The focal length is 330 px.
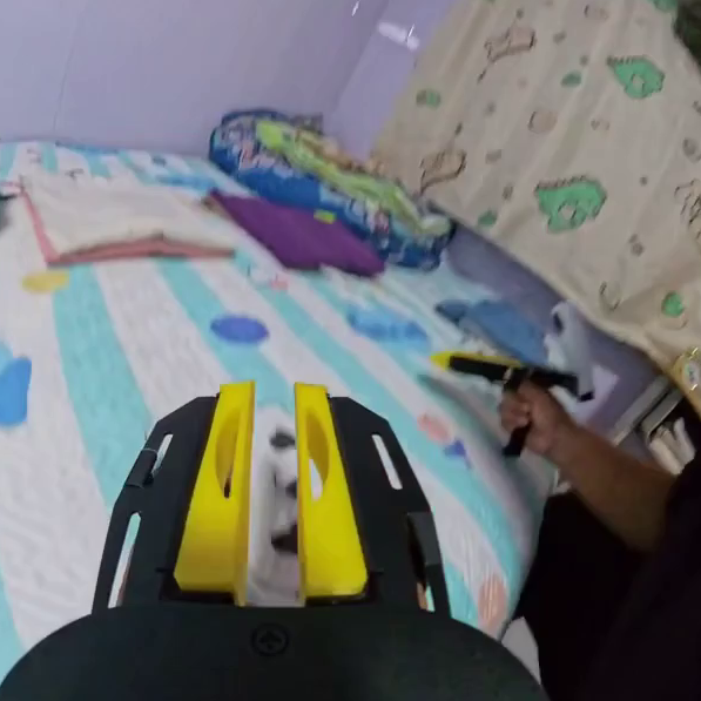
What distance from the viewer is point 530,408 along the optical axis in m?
0.450

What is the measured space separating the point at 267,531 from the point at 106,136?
5.885ft

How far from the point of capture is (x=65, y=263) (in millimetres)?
371

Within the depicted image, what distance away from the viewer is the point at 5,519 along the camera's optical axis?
4.84 inches

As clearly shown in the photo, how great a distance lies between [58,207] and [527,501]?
997mm

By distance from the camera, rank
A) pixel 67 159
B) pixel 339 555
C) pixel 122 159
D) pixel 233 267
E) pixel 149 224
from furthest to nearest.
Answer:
pixel 122 159 > pixel 67 159 > pixel 233 267 > pixel 149 224 > pixel 339 555

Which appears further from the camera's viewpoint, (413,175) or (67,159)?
(413,175)

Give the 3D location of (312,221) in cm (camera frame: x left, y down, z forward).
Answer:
(10.4, -40.0, 98.2)

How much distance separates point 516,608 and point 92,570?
0.468 meters

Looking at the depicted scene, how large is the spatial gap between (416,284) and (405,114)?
41.05 inches

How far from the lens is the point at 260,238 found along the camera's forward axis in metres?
0.784

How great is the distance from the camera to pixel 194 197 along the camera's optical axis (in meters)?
0.920

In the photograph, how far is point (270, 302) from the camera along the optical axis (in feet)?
1.909

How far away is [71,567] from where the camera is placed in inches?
5.25

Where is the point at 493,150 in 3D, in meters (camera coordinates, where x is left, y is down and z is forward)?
(-0.684, -0.900, 1.316)

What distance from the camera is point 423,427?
1.630 feet

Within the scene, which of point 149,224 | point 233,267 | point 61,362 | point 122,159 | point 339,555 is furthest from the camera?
point 122,159

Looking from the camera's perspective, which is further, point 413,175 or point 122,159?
point 413,175

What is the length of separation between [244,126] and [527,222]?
141.6cm

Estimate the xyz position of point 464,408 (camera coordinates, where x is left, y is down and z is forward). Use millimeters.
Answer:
(-226, 107, 631)

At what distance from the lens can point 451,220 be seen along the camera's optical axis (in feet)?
5.116

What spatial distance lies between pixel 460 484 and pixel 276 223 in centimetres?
74.2

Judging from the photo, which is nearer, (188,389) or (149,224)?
(188,389)
